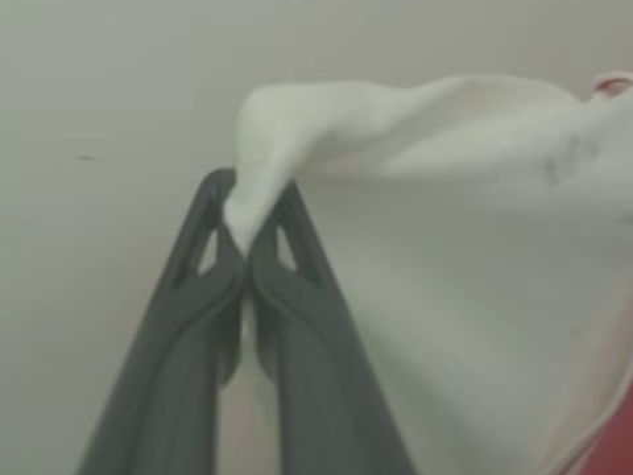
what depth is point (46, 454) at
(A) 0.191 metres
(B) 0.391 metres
(B) 0.391 metres
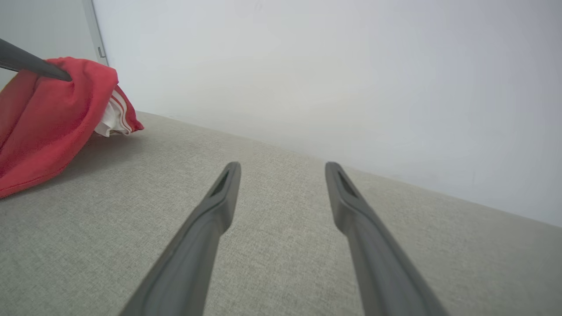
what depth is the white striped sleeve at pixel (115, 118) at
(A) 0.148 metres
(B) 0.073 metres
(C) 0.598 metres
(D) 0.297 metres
(D) 0.297 metres
